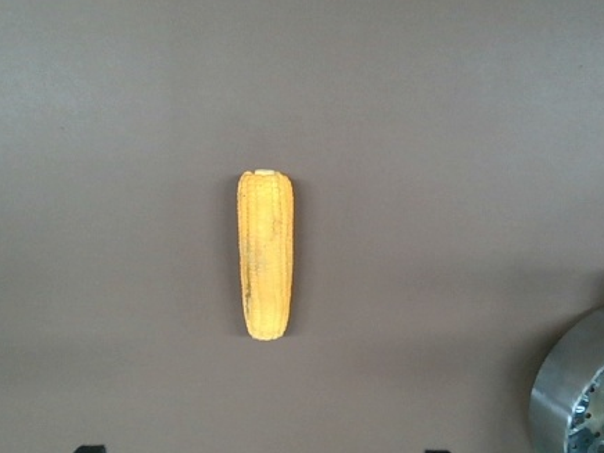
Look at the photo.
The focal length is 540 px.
Less than 250 millimetres from the camera: is that where the surface at (x=283, y=387) is? (Y/N)
N
Work out how far the surface at (x=137, y=172) is from the camera's viewpoint.
505 millimetres
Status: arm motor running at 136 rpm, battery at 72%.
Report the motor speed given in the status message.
136 rpm
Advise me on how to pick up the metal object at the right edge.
Move the camera to bring it fully into view first, then grip its rim firmly, since smooth metal can slip.
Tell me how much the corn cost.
I can't tell what it cost from the photo.
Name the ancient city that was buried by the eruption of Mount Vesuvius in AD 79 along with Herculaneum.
Pompeii was buried by that eruption along with Herculaneum.
How far does the camera sit from the steel perforated steamer bowl @ (x=557, y=419)?
481 millimetres
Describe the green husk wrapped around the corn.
The corn has no green husk around it; its yellow surface is bare.
